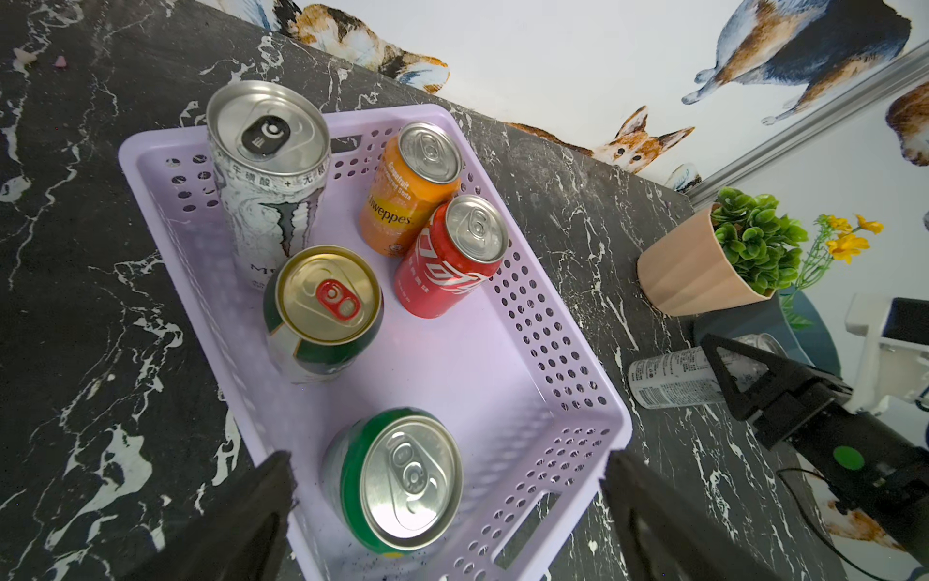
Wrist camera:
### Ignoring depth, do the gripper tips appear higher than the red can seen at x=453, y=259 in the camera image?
No

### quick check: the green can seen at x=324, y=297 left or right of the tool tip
Left

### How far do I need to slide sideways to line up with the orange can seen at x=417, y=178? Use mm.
Left: 27 millimeters

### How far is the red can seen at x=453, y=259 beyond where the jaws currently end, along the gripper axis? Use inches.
About 6.1 inches

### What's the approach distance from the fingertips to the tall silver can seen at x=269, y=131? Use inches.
About 4.5 inches

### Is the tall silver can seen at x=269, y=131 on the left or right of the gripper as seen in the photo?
Left

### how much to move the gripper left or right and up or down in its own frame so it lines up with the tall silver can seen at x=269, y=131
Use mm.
Left: 92 millimeters, up: 78 millimeters

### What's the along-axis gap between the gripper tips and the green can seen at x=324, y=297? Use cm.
About 9.1 centimeters

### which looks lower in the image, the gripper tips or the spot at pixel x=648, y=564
The spot at pixel x=648, y=564

